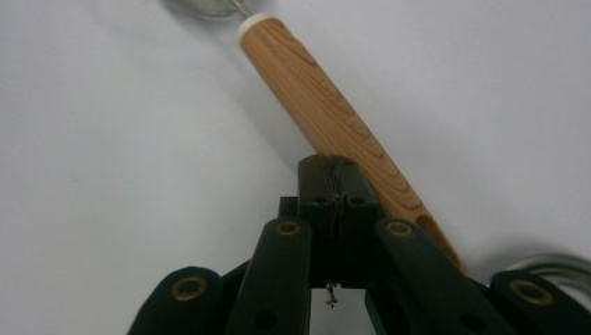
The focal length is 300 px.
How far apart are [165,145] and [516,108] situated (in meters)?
0.156

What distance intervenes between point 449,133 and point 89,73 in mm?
163

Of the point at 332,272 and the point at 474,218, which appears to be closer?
the point at 332,272

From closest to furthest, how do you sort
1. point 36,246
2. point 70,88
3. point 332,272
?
point 332,272 < point 36,246 < point 70,88

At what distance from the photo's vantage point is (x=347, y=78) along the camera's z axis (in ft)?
0.456

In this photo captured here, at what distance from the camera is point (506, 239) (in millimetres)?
119

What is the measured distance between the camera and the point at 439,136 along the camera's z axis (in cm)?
13.1

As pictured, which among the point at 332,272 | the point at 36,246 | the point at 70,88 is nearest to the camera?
the point at 332,272

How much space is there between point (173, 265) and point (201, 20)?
4.48 inches

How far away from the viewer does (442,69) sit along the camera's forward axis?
0.142 m

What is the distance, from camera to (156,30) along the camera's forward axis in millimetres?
145

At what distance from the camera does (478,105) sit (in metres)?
0.136

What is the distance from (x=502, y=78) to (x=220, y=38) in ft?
0.439

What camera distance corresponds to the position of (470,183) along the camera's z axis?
12.5 centimetres

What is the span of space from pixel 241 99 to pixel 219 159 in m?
0.029

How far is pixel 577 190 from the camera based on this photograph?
0.411 ft

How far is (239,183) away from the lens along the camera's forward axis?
0.123 meters

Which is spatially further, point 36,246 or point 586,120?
point 586,120

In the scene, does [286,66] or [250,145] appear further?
[250,145]

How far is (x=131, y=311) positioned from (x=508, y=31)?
0.207 metres

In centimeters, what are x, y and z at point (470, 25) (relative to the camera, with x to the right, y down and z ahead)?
(8.7, -7.0, 15.0)

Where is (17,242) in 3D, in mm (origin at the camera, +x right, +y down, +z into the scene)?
(-106, 29, 115)

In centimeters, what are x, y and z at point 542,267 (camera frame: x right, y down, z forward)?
(7.7, 3.1, 9.3)
